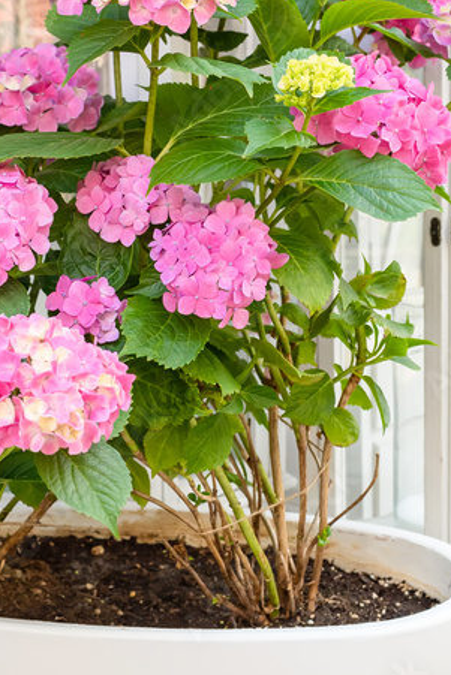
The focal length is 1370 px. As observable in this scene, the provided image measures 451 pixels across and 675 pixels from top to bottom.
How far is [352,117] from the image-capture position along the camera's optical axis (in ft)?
3.84

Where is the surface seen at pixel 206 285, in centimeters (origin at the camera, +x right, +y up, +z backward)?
(-2, 4, -115)

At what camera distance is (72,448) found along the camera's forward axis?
1028 millimetres

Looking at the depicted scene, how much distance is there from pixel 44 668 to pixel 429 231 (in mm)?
706

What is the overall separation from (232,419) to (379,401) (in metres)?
0.18

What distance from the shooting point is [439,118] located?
1214 millimetres

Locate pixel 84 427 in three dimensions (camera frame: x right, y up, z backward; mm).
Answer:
(-106, -68, -1030)

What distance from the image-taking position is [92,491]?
1071 millimetres

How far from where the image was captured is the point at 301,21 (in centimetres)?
126

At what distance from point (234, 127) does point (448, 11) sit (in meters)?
0.34

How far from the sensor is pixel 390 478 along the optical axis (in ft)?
5.94

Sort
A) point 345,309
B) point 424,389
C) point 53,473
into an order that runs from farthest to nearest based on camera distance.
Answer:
point 424,389 → point 345,309 → point 53,473

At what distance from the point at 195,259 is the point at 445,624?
1.39ft

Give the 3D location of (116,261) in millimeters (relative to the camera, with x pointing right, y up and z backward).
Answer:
(-100, 70, -1251)

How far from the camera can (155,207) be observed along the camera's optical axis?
3.99 feet

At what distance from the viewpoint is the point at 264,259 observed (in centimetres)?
117

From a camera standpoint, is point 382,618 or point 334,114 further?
point 382,618

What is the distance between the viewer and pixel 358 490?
1849 millimetres

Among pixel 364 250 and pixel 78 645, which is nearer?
pixel 78 645

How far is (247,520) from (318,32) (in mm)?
483

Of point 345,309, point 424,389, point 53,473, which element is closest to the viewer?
point 53,473

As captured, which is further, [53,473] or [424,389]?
[424,389]

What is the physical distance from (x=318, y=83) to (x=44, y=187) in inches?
10.5
